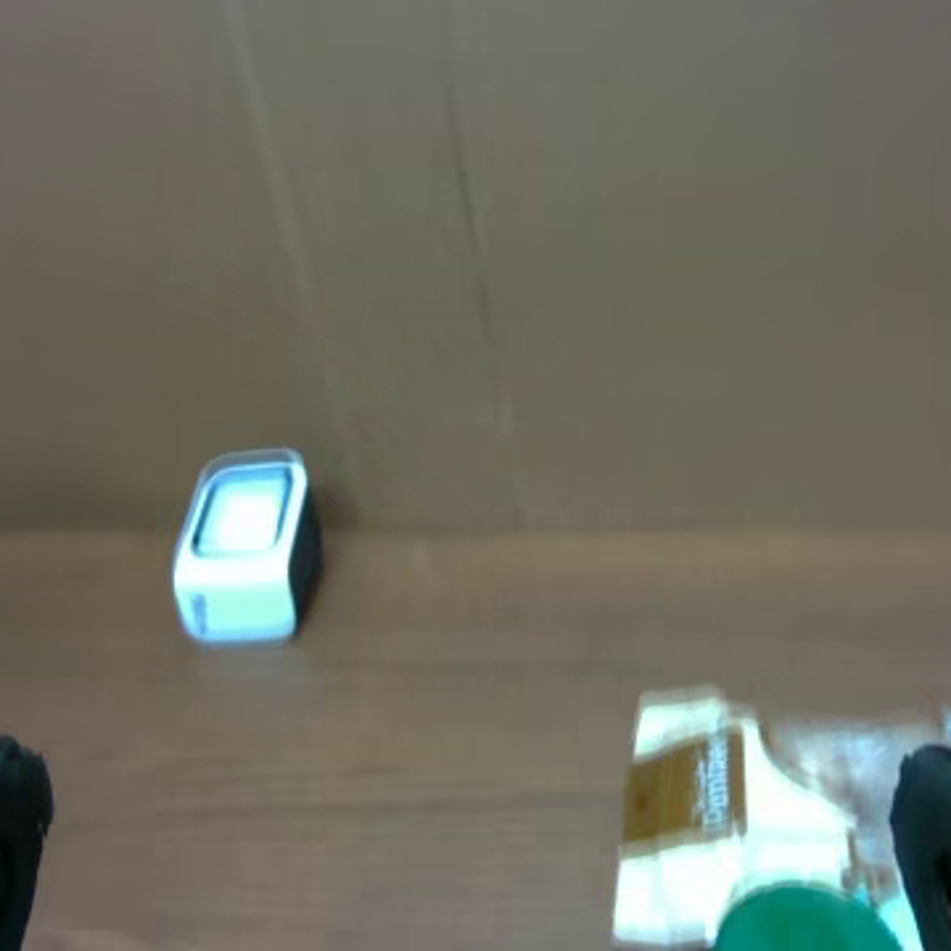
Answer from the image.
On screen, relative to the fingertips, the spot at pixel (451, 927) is lower.
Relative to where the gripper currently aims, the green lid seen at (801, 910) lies 11.3cm to the right and 20.0cm down.
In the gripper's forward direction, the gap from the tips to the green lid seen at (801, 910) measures 14.3cm.
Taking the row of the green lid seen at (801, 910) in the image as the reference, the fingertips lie above it.
